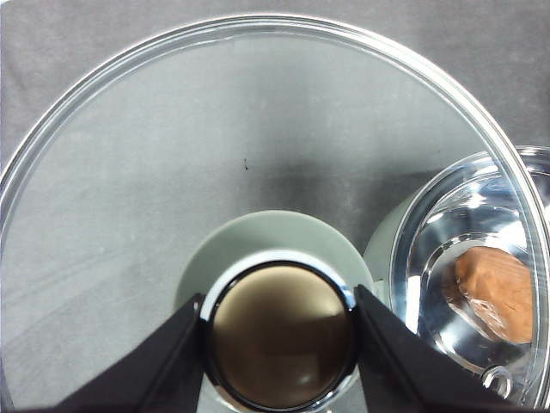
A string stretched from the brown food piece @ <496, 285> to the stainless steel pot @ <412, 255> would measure 8.1 cm.
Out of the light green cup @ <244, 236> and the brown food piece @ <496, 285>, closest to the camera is the light green cup.
